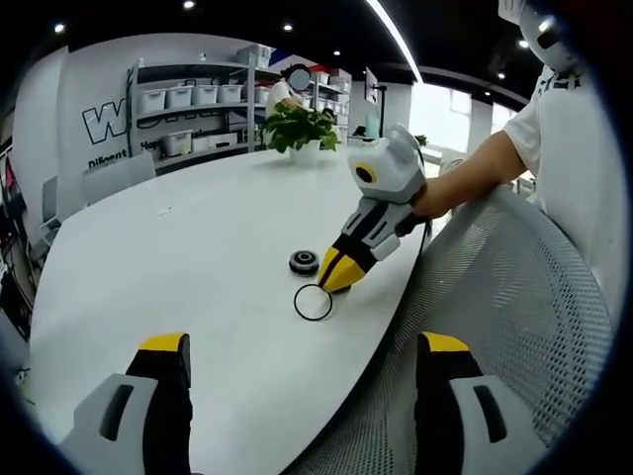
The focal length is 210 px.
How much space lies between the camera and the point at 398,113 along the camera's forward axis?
14.743 feet

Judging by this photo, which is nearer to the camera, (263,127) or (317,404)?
(317,404)

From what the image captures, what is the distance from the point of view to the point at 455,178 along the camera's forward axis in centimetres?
22.9

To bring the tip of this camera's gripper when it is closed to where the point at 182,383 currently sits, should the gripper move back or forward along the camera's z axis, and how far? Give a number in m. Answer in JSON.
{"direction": "back", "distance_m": 0.056}

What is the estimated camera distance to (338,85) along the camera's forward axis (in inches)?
141.00

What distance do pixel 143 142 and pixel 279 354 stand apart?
9.242 feet

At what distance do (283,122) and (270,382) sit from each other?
0.913 metres

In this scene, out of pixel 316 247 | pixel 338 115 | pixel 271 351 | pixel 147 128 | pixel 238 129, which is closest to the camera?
pixel 271 351

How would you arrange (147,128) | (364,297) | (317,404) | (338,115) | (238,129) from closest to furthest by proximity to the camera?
1. (317,404)
2. (364,297)
3. (147,128)
4. (238,129)
5. (338,115)

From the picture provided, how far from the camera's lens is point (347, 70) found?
13.312 ft

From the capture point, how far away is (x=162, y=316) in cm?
20.8

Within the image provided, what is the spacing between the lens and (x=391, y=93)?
4.335 meters

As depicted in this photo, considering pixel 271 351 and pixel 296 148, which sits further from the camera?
pixel 296 148

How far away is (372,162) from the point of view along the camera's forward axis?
0.196 m

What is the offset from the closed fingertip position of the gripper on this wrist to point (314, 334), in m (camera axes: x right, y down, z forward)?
(0.000, 0.044, 0.096)

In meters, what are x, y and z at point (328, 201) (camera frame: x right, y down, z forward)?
(0.048, -0.104, 0.549)

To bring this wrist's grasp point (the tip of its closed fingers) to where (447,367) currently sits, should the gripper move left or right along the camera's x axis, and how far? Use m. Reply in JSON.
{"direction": "right", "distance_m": 0.053}

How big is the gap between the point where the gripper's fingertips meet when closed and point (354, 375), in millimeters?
99

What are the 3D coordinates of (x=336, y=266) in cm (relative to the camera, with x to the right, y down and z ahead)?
(2.8, 2.9, 22.6)

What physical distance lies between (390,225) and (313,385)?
0.179 meters

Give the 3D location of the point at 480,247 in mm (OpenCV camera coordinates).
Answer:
(216, 9, 202)

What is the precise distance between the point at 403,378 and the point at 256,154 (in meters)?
1.365

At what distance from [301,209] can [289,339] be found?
13.54 inches

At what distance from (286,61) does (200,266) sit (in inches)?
168.26

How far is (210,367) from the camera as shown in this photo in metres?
0.165

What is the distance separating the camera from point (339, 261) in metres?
0.227

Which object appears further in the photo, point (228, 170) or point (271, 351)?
point (228, 170)
